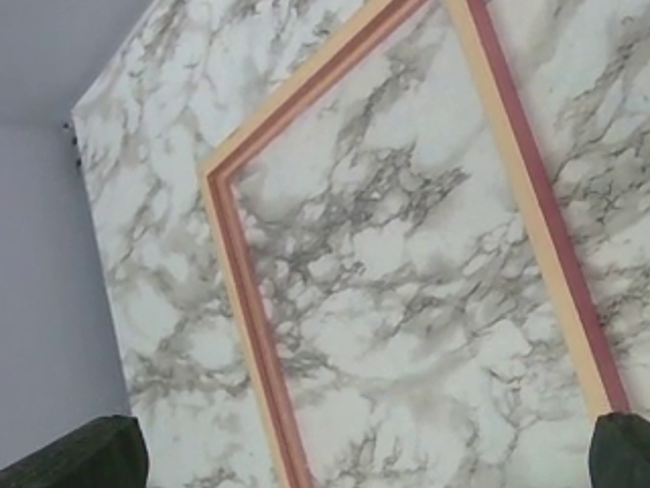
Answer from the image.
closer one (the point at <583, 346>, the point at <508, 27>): point at <583, 346>
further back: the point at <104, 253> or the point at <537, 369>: point at <104, 253>
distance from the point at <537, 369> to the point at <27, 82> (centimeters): 72.0
